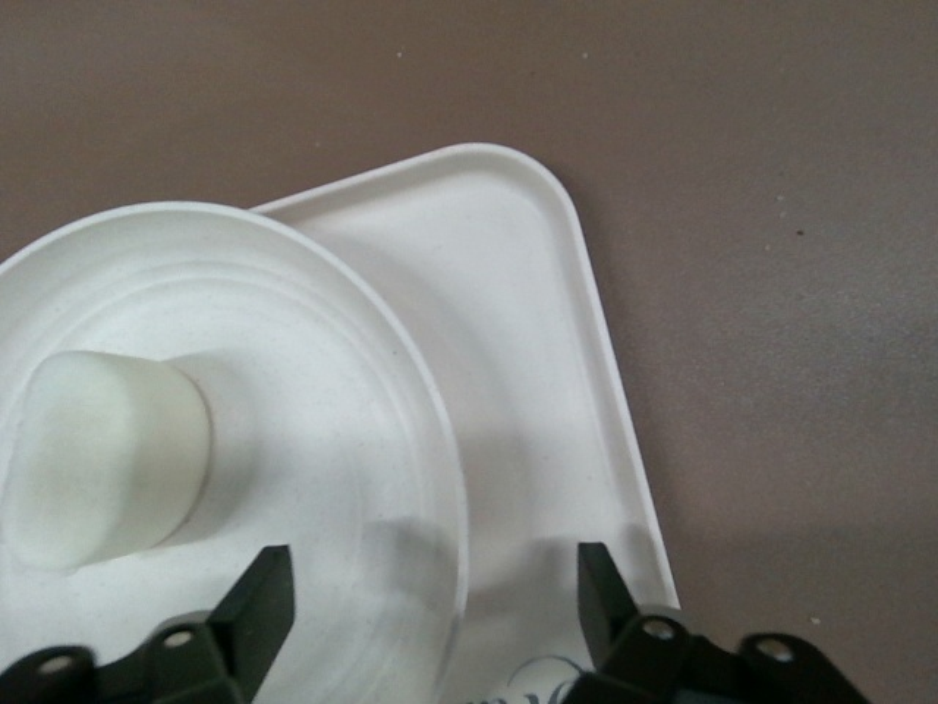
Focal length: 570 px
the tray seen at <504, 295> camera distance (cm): 17.6
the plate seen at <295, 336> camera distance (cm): 18.5
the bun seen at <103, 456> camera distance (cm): 14.7
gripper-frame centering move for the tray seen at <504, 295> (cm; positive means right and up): 2.1, 7.6
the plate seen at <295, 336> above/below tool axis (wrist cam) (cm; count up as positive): 6.3
